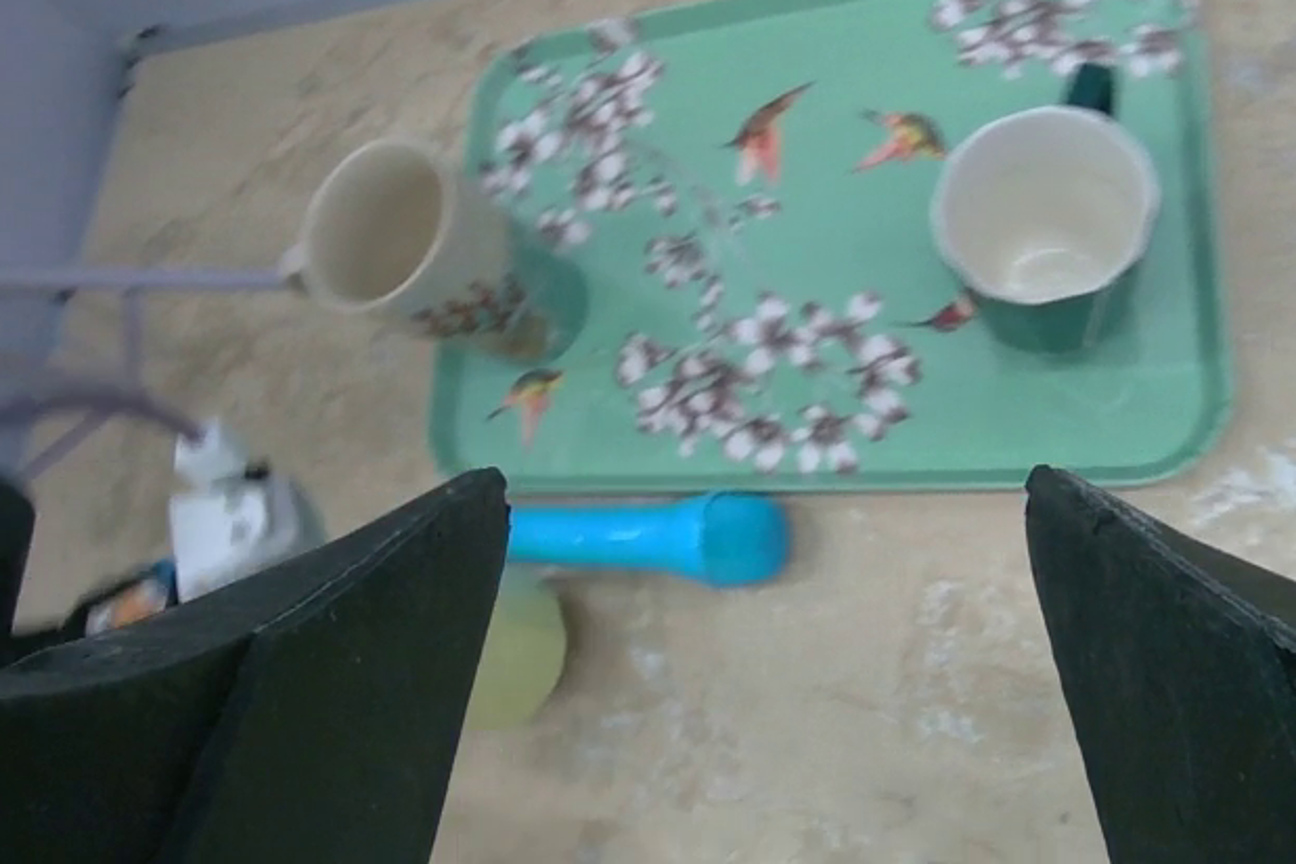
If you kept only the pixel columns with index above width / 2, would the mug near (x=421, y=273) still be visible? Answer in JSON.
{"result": "no"}
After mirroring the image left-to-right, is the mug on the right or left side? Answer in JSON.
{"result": "right"}
